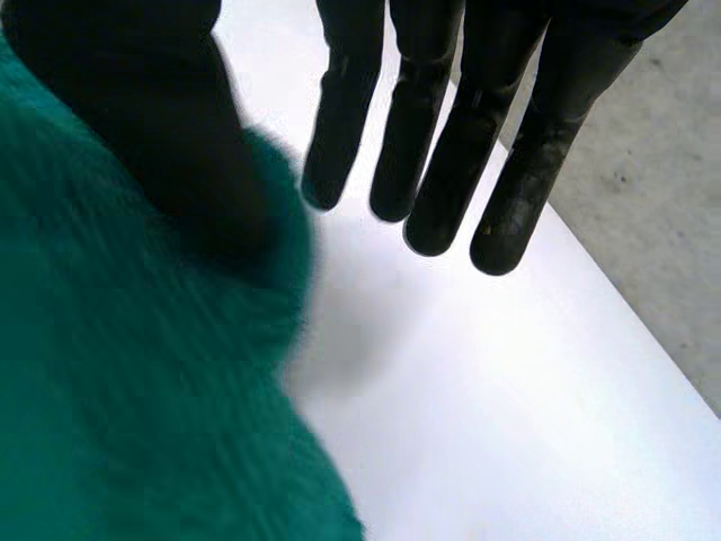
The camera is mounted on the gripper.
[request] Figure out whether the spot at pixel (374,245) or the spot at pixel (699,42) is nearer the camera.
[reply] The spot at pixel (374,245).
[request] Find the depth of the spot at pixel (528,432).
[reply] About 26.6 cm.
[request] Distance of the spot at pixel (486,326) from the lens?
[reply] About 30.0 cm.
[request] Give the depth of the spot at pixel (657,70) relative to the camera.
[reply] About 44.6 cm.
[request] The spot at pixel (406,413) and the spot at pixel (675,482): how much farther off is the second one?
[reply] About 12.0 cm.
